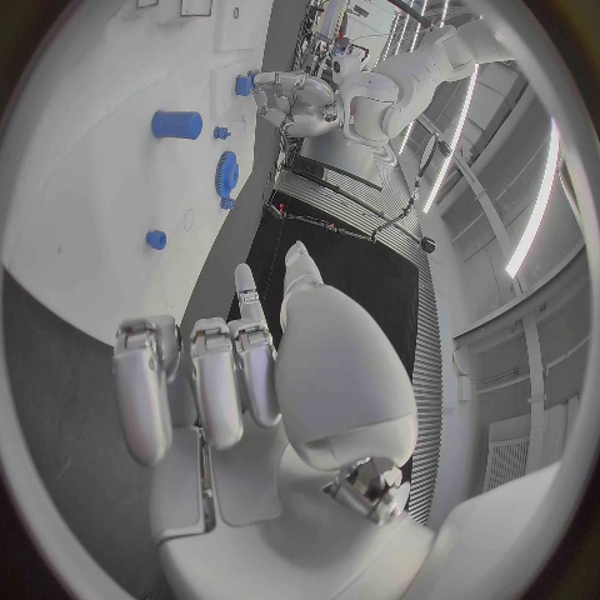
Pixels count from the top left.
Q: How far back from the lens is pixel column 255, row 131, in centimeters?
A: 32.4 cm from the camera.
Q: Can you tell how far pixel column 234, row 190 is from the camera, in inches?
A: 12.3 in or so.
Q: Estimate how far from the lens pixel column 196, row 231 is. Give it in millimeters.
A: I'd estimate 217 mm.
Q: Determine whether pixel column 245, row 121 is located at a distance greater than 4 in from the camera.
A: Yes.
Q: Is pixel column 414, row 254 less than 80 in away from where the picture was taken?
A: Yes.
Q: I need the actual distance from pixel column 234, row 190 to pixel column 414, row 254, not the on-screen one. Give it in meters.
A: I get 1.363 m.
